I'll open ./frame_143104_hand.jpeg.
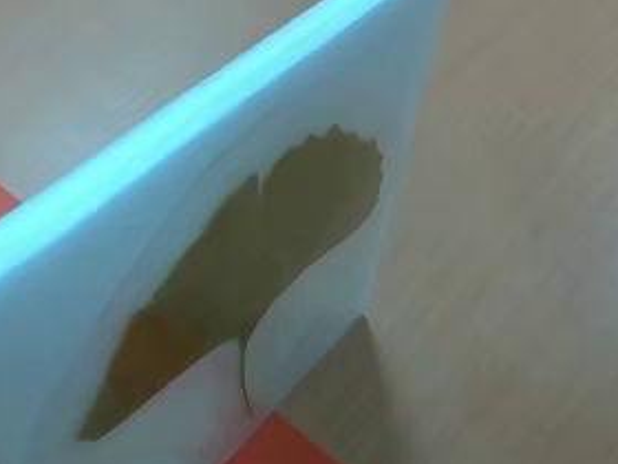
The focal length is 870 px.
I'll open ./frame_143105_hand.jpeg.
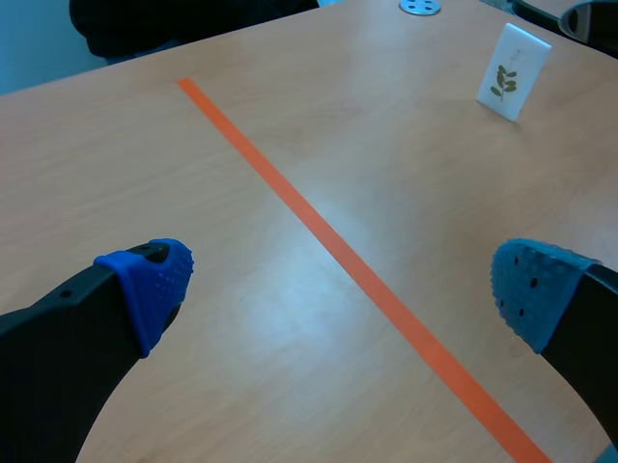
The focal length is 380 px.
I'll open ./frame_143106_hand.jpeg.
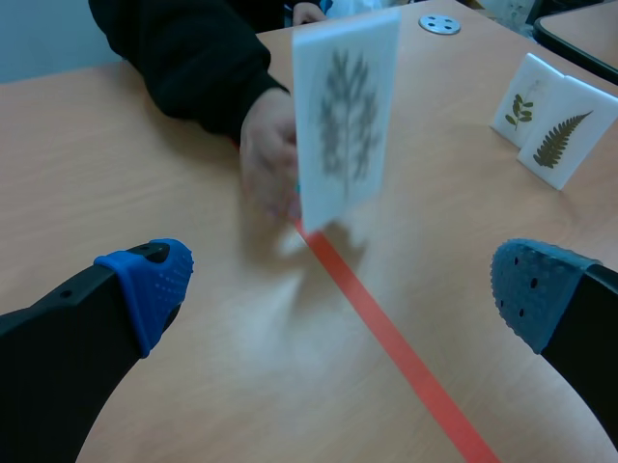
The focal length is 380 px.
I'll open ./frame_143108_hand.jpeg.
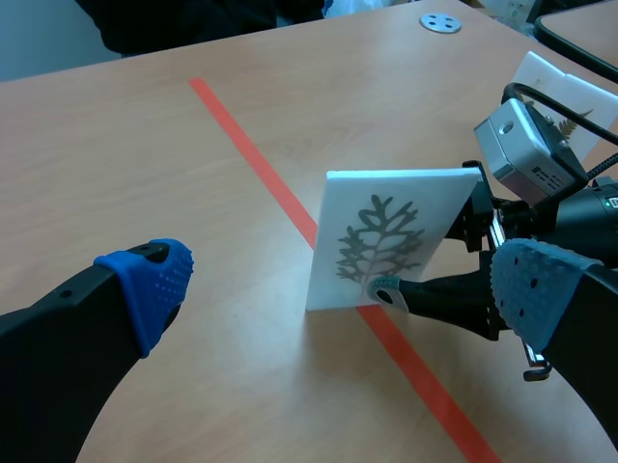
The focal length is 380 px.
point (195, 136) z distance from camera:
16.5 inches
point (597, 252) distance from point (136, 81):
19.7 inches
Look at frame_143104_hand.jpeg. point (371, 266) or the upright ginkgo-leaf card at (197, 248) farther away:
Point (371, 266)
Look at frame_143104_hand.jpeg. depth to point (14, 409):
3.5 inches
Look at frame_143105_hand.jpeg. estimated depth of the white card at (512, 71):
17.2 inches
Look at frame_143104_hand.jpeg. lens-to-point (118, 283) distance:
3.6 inches
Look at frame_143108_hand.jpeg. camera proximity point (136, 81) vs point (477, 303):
Point (477, 303)
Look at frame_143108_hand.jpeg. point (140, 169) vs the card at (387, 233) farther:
Point (140, 169)
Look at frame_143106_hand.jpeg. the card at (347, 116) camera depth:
10.3 inches
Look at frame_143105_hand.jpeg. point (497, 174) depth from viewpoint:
15.7 inches
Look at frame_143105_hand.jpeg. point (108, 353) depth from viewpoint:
3.1 inches
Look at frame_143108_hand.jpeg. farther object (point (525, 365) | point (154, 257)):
Point (525, 365)
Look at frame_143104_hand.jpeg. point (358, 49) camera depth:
4.2 inches
